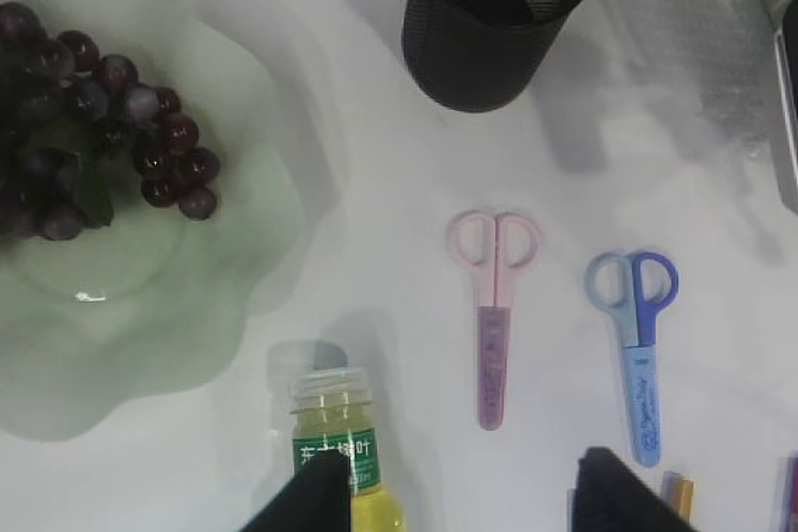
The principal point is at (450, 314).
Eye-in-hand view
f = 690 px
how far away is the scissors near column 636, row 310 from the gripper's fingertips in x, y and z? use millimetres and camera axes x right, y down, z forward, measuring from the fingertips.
(105, -35, 279)
